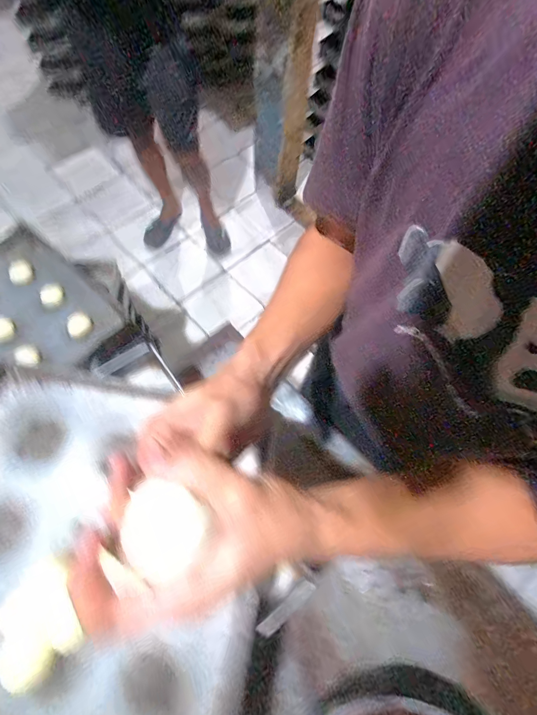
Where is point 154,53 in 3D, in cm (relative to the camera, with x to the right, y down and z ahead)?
(-33.1, -88.4, 100.7)

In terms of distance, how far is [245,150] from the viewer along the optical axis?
1.838m

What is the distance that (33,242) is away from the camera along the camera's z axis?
921 mm

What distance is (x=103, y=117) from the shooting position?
3.883ft

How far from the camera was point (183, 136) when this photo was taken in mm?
1392

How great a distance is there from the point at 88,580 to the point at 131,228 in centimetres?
181.8

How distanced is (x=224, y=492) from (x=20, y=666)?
44.9 cm

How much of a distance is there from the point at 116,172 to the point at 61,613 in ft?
6.100

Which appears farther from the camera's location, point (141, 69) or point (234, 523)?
point (141, 69)

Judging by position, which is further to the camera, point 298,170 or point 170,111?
point 298,170

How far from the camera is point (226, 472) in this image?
0.205 meters

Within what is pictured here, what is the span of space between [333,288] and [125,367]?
37.1cm

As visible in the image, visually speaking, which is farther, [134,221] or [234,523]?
[134,221]

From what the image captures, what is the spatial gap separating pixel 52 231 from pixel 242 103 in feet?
3.303

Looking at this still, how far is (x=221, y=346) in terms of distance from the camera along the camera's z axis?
2.533ft

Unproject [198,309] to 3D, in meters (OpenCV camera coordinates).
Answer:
(-0.330, -0.227, 1.641)

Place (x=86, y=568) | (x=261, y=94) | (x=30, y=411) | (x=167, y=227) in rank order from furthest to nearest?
(x=167, y=227)
(x=261, y=94)
(x=30, y=411)
(x=86, y=568)

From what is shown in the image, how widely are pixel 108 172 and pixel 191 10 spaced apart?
0.912m

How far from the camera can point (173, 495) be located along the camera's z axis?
0.189 metres

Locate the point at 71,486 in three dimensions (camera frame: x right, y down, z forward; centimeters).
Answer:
(-29.0, 19.0, 50.9)

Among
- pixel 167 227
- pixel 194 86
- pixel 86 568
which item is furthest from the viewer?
pixel 167 227

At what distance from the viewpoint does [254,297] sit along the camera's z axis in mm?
1738

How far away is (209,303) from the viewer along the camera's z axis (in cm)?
165.9
